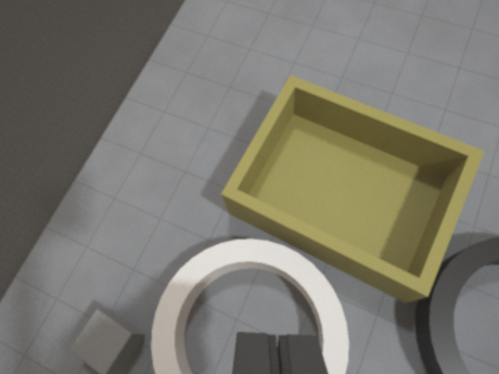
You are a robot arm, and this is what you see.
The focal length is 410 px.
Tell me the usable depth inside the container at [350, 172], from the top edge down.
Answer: about 0.032 metres
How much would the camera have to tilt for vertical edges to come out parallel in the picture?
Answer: about 70°
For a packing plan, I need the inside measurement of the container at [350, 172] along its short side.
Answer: about 0.072 metres
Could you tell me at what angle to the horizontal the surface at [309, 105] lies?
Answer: about 90°
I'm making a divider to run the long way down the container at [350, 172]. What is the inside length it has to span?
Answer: about 0.101 metres
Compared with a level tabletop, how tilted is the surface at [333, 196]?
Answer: about 0°
